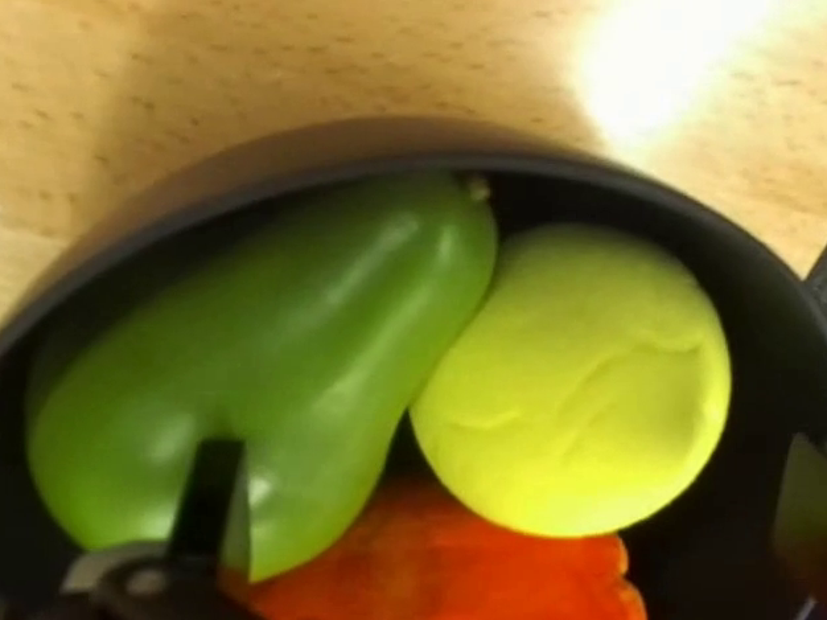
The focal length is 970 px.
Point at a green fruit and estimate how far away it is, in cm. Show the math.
Pixel: (279, 352)
Endpoints: (39, 490), (475, 308)
Apparent size = sqrt((475 - 39)**2 + (490 - 308)**2) = 472 px
Physical size ~ 7.9 cm
Depth = focal length * physical size / apparent size = 970 * 7.9 / 472 = 16.2 cm
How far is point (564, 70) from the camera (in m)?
0.19
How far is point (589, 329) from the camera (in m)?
0.16
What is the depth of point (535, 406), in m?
0.17
